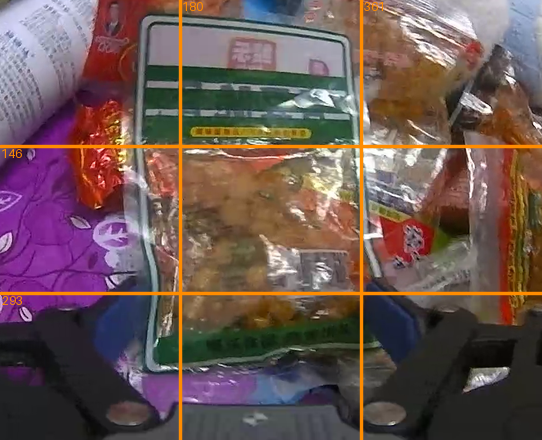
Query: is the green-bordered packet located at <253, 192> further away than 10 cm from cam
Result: yes
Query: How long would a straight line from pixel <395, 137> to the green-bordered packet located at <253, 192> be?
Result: 7.7 cm
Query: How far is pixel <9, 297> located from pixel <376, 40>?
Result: 19.4 cm
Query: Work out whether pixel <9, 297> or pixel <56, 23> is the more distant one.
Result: pixel <56, 23>
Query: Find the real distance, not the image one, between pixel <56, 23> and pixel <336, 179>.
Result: 13.6 cm
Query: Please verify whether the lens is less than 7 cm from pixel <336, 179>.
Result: no
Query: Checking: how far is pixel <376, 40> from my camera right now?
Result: 19.4 cm
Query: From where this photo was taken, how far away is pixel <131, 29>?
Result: 17.0 cm
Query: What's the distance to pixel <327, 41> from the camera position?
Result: 18.3 cm
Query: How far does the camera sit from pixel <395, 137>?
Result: 19.3 cm
